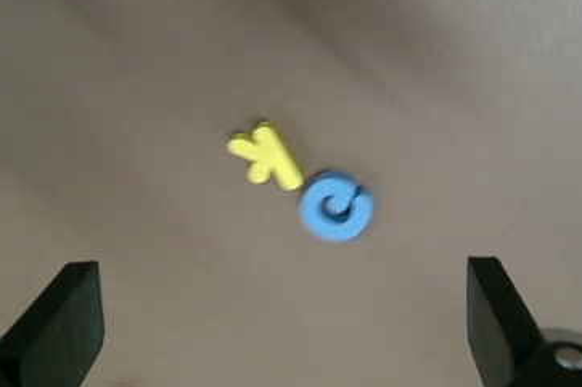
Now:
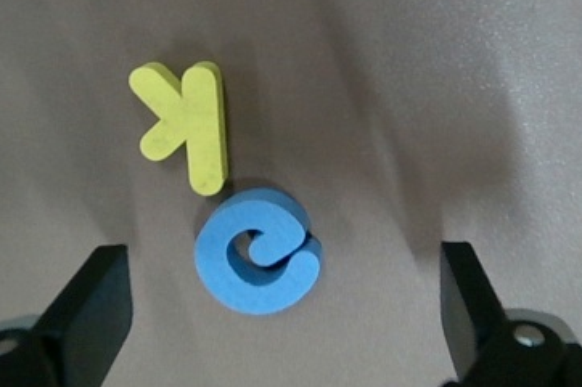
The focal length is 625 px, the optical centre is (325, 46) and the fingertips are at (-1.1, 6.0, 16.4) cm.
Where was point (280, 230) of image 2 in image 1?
[340, 191]
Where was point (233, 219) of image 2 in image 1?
[313, 194]
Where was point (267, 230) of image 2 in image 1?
[336, 193]
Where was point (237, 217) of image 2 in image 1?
[314, 193]
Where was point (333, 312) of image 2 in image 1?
[390, 224]
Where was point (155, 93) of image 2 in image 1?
[245, 148]
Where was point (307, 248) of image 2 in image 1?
[360, 197]
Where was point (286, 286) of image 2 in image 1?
[356, 220]
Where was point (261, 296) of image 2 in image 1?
[343, 229]
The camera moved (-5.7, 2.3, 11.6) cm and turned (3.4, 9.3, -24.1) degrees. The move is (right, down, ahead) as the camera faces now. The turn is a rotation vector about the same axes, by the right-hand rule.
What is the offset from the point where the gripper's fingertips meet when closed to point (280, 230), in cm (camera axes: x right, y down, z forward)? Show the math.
Match in image 1: (340, 191)
Lens distortion: small
Corrected for the turn = (340, 191) rotated by (-3.4, -9.3, 24.1) degrees = (170, 204)
Disparity in x = 170 - 280 = -110 px
Pixels from centre = 170 - 325 = -155 px
Depth = (focal length * move right - pixels from centre * move ahead) / disparity = (625 * (-5.7) - (-155) * 11.6) / (-110) = (-3562.5 - (-1798)) / (-110) = -1764.5 / (-110) = 16.0 cm
Right of the camera = (x - centre x) * depth / focal length = (280 - 325) * 16.0 / 625 = -1.2 cm
Down from the camera = (y - centre y) * depth / focal length = (230 - 46) * 16.0 / 625 = 4.7 cm
From the fingertips = (right, down, depth) - fingertips = (-1.2, 4.7, 16.0) - (-1.1, 6.0, 16.4) = (-0.1, -1.3, -0.4) cm
Would closing now pinch that exact spot? maybe
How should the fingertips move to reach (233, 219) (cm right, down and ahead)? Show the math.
Match in image 1: (313, 194)
Lens distortion: small
Corrected for the turn = (313, 194) rotated by (-3.4, -9.3, 24.1) degrees = (142, 197)
Disparity in x = 142 - 233 = -91 px
Pixels from centre = 142 - 325 = -183 px
Depth = (focal length * move right - pixels from centre * move ahead) / disparity = (625 * (-5.7) - (-183) * 11.6) / (-91) = (-3562.5 - (-2122.8)) / (-91) = -1439.7 / (-91) = 15.8 cm
Right of the camera = (x - centre x) * depth / focal length = (233 - 325) * 15.8 / 625 = -2.3 cm
Down from the camera = (y - centre y) * depth / focal length = (219 - 46) * 15.8 / 625 = 4.4 cm
From the fingertips = (right, down, depth) - fingertips = (-2.3, 4.4, 15.8) - (-1.1, 6.0, 16.4) = (-1.2, -1.6, -0.6) cm
Would closing now pinch that exact spot? maybe
